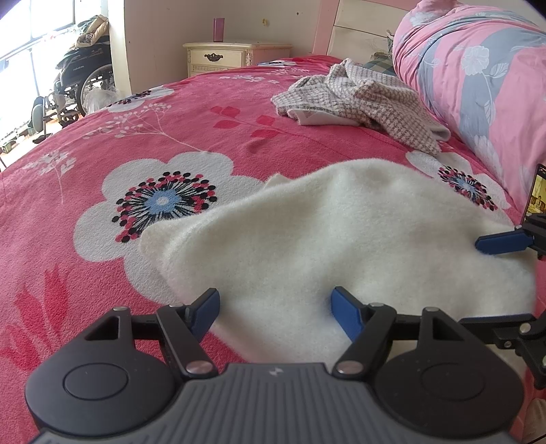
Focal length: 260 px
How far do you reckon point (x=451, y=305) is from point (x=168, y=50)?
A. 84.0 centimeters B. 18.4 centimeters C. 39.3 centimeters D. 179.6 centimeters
D. 179.6 centimeters
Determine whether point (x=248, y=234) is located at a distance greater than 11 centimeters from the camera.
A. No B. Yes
B. Yes
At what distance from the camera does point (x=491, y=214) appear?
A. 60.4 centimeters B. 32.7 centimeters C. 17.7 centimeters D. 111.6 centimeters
B. 32.7 centimeters
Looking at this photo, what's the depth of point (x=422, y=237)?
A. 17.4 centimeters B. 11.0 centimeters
A. 17.4 centimeters
